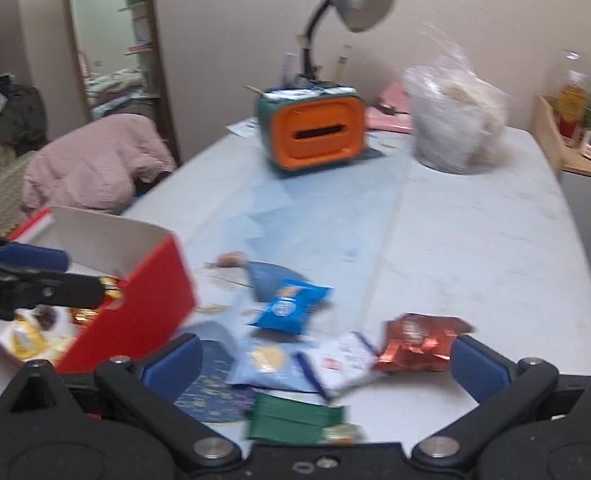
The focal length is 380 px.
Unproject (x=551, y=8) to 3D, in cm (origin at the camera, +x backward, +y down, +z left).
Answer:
(-70.1, -62.4, -65.7)

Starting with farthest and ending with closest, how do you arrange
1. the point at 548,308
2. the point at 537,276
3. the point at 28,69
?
the point at 28,69, the point at 537,276, the point at 548,308

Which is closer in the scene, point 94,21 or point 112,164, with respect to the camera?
point 112,164

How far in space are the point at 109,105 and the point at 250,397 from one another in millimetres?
3555

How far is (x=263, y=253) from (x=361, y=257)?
0.451 ft

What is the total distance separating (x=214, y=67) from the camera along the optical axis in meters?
1.207

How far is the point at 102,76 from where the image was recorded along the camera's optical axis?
12.590ft

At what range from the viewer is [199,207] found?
26.01 inches

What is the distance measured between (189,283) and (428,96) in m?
0.535

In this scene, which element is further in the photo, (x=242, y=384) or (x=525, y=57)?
(x=525, y=57)

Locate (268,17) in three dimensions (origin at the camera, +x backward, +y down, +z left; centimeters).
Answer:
(-103.9, -68.5, 9.6)

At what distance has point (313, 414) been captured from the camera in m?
0.317

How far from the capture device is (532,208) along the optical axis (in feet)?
1.875

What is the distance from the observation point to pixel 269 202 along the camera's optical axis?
2.135 feet

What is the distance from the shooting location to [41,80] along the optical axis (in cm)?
163.5

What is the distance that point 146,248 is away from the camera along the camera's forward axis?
448 millimetres

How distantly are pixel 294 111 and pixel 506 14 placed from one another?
678mm

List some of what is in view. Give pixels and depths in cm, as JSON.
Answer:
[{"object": "white packet", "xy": [349, 358], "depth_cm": 36.1}, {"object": "copper foil packet", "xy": [413, 343], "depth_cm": 33.3}]
